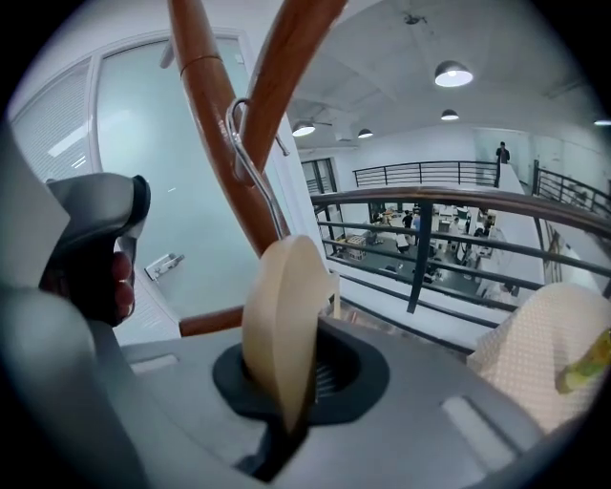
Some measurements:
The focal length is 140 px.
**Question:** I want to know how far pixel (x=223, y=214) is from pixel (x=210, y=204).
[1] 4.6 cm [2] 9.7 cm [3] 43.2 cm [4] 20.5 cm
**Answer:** 2

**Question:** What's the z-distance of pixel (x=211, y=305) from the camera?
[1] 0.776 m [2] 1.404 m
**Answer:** 1

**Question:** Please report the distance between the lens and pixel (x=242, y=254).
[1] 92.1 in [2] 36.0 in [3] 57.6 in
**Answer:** 2

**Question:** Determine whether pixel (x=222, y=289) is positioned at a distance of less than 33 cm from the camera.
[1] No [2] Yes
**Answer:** 1

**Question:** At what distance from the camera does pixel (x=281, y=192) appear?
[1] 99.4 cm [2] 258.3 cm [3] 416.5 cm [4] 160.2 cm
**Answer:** 1

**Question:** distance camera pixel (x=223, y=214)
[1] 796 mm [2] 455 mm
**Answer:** 1

